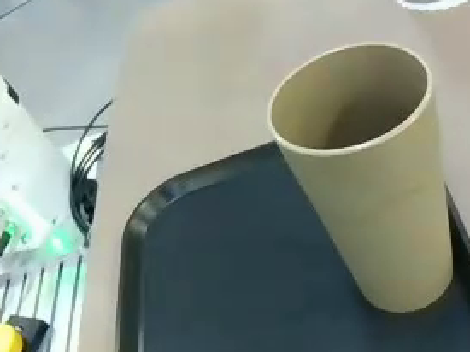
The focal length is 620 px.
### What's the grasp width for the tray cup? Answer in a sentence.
I'd put it at 7 centimeters.

